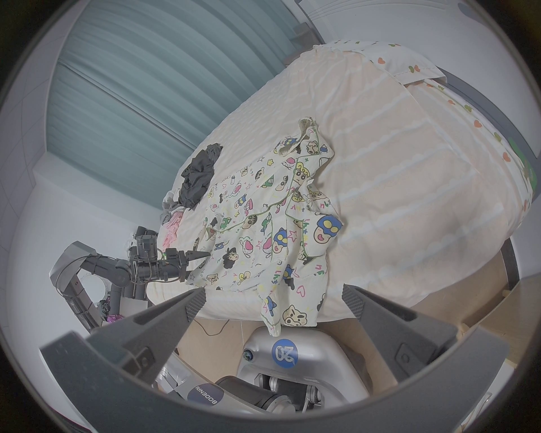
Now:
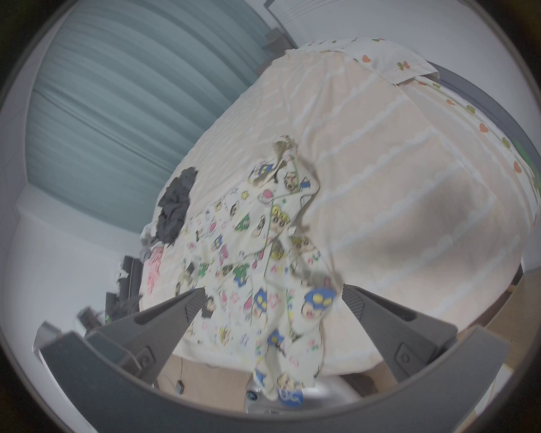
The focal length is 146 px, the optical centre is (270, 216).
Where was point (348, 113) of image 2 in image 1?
[361, 103]
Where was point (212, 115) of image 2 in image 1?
[238, 99]
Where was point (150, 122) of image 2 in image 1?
[177, 100]
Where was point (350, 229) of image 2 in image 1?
[354, 185]
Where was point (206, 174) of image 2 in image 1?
[232, 148]
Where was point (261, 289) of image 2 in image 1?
[281, 228]
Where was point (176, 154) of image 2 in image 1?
[199, 133]
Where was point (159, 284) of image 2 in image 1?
[175, 245]
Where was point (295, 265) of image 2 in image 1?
[310, 205]
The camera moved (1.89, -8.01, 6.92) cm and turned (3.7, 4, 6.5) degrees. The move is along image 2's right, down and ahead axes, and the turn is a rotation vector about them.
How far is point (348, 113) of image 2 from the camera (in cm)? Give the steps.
In image 1: (361, 103)
Lens distortion: too large to triangulate
Estimated depth ≈ 23.4 cm
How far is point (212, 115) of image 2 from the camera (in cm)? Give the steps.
In image 1: (238, 99)
Lens distortion: too large to triangulate
Estimated depth ≈ 120.8 cm
